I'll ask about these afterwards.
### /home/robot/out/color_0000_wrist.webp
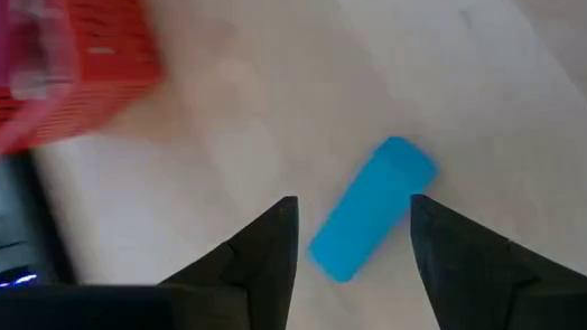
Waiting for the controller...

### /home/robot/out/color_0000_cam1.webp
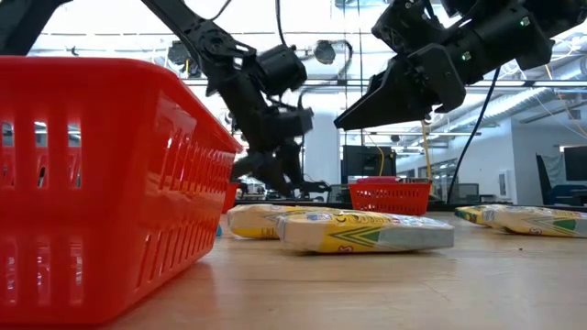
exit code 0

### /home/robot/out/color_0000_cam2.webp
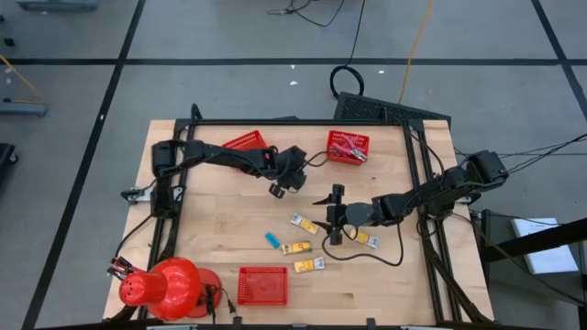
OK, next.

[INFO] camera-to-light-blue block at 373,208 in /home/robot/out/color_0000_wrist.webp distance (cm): 12.9
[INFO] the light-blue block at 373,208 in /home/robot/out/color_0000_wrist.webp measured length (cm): 5.8
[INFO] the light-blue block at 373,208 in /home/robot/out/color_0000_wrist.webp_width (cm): 2.1
